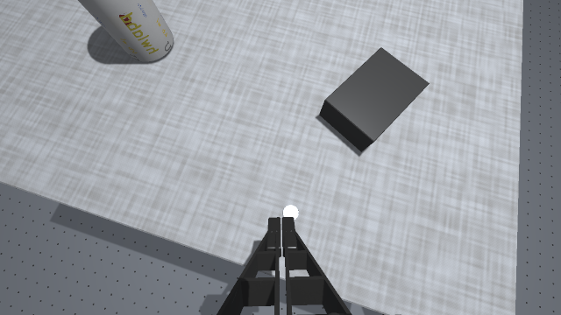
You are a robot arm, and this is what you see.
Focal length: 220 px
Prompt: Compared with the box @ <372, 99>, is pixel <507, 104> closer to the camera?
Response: Nope.

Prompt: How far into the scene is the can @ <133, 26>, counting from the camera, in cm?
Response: 24.6

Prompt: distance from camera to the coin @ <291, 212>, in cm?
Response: 24.7

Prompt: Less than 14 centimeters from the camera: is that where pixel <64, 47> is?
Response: Nope.

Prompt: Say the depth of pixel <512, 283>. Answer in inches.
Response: 9.1

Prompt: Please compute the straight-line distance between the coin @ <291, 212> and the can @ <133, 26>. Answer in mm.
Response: 277

